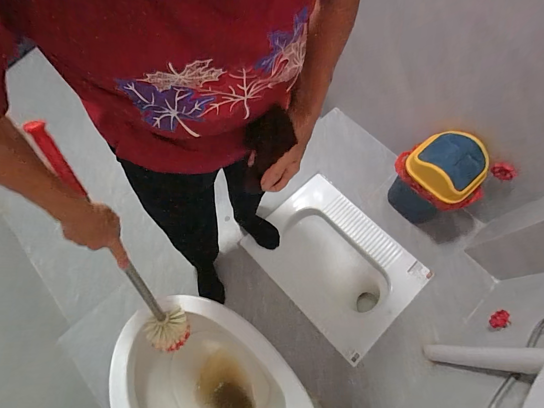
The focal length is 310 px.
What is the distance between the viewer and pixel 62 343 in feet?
3.367

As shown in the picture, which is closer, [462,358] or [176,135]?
[176,135]

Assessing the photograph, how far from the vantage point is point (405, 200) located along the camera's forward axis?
122.9 cm

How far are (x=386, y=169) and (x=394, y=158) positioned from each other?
5.7 cm

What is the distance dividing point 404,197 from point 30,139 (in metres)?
1.183

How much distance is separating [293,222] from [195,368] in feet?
2.007

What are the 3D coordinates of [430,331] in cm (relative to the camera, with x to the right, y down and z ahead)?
(54.0, 43.4, 104.7)

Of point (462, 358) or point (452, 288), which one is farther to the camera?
point (452, 288)

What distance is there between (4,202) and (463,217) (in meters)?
1.883

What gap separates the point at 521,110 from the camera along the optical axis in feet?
2.487

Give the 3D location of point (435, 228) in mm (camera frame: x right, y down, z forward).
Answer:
(625, 94, 1172)

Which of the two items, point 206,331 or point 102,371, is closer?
point 206,331

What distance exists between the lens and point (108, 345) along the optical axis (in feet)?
3.403

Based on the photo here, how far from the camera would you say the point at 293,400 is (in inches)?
25.21

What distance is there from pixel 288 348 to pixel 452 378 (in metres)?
0.505

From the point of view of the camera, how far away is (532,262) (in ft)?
2.965

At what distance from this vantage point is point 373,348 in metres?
1.066

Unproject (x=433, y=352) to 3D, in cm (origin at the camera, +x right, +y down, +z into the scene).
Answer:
(52.9, 48.7, 100.8)

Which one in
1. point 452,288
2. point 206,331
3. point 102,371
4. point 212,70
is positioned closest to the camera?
point 212,70

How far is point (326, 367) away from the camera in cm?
102.6

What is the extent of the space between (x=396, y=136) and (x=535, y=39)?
23.28 inches

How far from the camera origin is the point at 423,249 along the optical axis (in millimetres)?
1158

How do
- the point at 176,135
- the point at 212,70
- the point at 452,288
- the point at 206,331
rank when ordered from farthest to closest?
1. the point at 452,288
2. the point at 206,331
3. the point at 176,135
4. the point at 212,70
